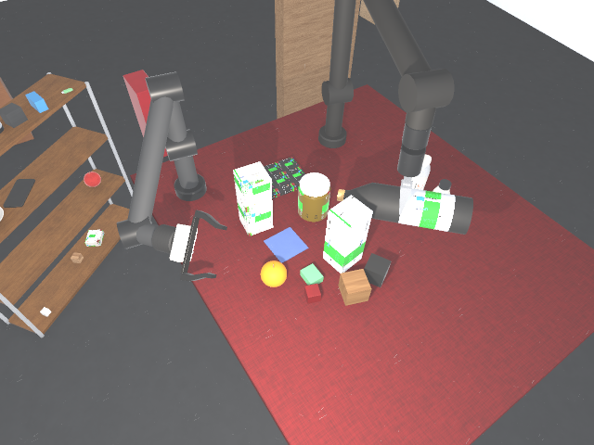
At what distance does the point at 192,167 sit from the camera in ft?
3.75

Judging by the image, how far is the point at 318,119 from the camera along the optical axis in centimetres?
146.9

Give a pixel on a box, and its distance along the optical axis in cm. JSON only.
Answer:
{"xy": [346, 234], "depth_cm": 93.4}

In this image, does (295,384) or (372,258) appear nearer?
(295,384)

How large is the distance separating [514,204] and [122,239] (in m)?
1.08

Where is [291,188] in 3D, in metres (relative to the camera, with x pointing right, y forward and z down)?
(-0.015, 1.228, -0.100)

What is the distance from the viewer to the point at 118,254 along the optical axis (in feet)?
7.01

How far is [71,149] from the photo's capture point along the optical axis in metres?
1.82

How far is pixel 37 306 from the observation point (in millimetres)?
1923

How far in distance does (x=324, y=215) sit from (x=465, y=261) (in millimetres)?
392

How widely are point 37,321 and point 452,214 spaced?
1850 mm

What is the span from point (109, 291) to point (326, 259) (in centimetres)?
136.6

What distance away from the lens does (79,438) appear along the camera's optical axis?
1589mm

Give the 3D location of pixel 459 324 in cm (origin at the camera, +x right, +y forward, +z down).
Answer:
(38.3, 97.4, 23.9)

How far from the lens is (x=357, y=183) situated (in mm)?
1267

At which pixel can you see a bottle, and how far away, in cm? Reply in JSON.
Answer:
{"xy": [416, 207], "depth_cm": 95.8}

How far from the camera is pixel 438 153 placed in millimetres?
1364

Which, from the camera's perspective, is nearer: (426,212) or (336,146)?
(426,212)

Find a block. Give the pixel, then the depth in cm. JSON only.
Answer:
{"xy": [377, 269], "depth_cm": 100.6}

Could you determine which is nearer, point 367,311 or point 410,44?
point 410,44
